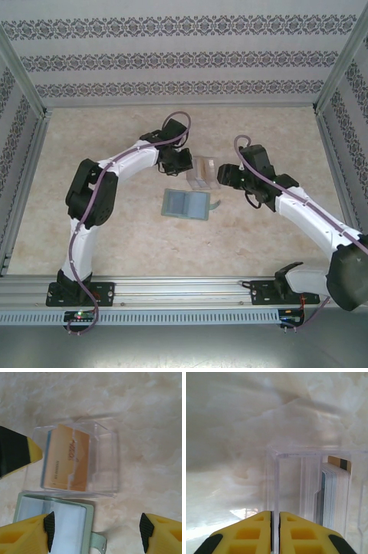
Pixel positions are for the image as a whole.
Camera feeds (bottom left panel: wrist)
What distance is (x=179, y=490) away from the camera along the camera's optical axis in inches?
7.74

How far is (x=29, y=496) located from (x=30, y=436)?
131mm

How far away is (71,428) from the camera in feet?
0.73

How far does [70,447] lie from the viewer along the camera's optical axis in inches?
8.51

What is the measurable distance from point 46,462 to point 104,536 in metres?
0.14

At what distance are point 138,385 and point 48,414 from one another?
187 millimetres

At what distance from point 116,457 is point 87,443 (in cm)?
5.4

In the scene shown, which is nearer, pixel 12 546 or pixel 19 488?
pixel 12 546

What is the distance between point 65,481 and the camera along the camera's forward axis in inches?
7.93

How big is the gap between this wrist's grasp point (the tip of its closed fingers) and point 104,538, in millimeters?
147

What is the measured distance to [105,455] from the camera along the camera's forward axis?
0.25 metres

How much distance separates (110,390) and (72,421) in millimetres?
92

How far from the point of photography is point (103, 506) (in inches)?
9.10

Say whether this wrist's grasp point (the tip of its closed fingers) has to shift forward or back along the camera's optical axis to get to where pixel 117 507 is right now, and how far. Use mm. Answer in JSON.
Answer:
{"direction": "forward", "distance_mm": 130}

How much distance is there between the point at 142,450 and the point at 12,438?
0.18 metres

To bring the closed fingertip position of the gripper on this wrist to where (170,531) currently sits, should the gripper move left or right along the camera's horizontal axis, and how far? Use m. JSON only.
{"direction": "right", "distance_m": 0.033}

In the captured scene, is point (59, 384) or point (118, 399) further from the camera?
point (59, 384)

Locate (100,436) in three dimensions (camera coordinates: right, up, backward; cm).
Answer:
(1.6, 4.7, -26.2)

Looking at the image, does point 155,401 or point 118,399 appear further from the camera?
point 118,399

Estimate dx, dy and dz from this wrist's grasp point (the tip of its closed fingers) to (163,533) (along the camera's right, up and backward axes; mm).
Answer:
(28, 5, 30)

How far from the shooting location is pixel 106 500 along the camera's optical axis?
9.12 inches

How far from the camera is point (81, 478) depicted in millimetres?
223

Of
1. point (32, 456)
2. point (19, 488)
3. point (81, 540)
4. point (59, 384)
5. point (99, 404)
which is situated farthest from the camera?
point (59, 384)

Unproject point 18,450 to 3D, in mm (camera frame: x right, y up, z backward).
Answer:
(-89, 16, -186)

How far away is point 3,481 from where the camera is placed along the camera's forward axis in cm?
32.6

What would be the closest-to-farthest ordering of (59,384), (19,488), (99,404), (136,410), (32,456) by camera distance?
1. (32,456)
2. (136,410)
3. (99,404)
4. (19,488)
5. (59,384)

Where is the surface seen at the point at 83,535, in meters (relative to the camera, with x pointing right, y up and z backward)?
(-0.012, -0.109, -0.223)
